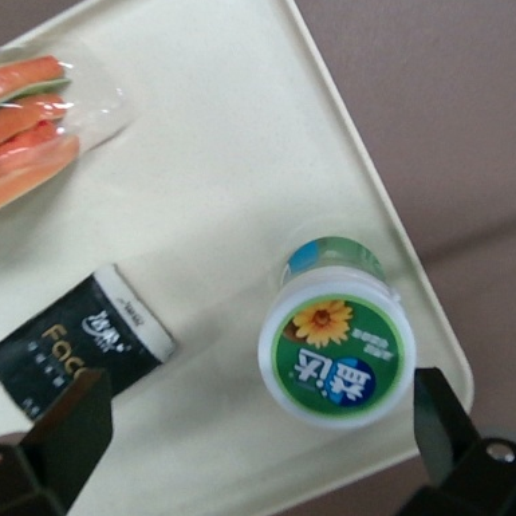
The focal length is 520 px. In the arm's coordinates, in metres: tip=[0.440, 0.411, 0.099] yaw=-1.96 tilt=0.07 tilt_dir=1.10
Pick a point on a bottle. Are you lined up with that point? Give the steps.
Bottle: at (337, 354)
Spot straight below the gripper: (276, 342)
Error right in the image ~ 0.020 m
Error up in the image ~ -0.005 m
Image right, in the arm's axes = (cos(yaw), sin(yaw)) = (cos(-1.96), sin(-1.96)) = (-0.379, -0.925)
Image up, in the arm's axes = (-sin(yaw), cos(yaw)) = (0.925, -0.379)
Move = error right * image right + error up * image up = 0.020 * (-0.379, -0.925) + (-0.005) * (0.925, -0.379) = (-0.012, -0.017) m
Goal = tip + move = (0.440, 0.411) + (-0.012, -0.017) = (0.428, 0.394) m
Distance to move = sqrt((-0.012)**2 + (-0.017)**2) = 0.021 m
Lined up (within 0.02 m)? 0.021 >= 0.02, so no
